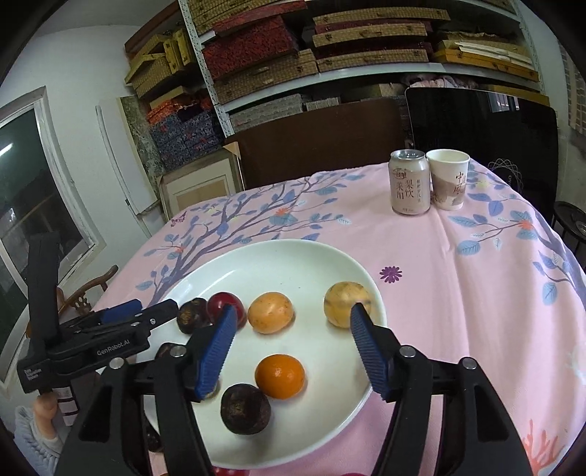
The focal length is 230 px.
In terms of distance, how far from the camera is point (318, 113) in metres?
0.903

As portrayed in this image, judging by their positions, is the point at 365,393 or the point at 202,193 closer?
the point at 365,393

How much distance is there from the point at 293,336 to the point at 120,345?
15.2 cm

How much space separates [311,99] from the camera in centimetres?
97.3

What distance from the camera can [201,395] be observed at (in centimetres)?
6.1

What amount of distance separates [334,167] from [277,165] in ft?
0.939

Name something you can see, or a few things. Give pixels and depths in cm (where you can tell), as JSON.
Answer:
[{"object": "drink can", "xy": [409, 183], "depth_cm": 27.8}, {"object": "paper cup", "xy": [449, 179], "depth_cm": 25.9}, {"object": "white plate", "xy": [293, 249], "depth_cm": 27.3}, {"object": "tan speckled fruit", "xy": [346, 309]}]

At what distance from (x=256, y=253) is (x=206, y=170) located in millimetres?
1062

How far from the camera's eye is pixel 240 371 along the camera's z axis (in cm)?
18.4

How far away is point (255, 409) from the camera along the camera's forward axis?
129 mm

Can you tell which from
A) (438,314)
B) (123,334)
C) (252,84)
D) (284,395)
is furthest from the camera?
(252,84)

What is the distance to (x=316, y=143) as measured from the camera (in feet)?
3.217

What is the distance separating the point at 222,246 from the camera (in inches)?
15.29

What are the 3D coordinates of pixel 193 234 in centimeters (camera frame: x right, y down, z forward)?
(-22.3, -3.4, 46.4)

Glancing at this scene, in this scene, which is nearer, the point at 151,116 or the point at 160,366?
the point at 160,366

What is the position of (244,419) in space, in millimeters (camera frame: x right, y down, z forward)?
(-36, 120, 125)

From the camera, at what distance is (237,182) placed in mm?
1126

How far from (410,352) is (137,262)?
1.837ft
